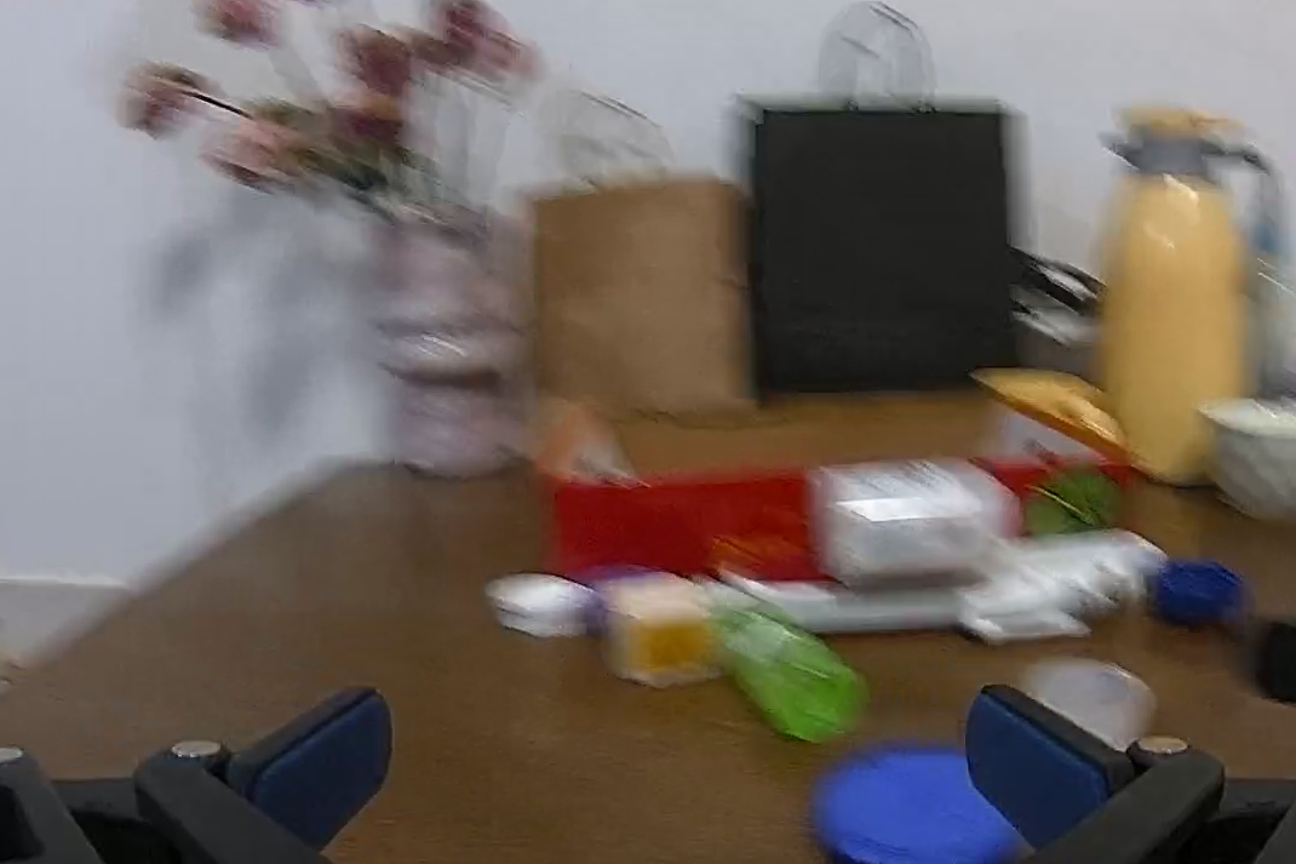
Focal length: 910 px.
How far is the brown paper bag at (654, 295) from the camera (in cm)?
86.6
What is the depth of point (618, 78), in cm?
83.3
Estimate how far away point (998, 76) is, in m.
0.821
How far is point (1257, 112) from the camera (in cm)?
81.1
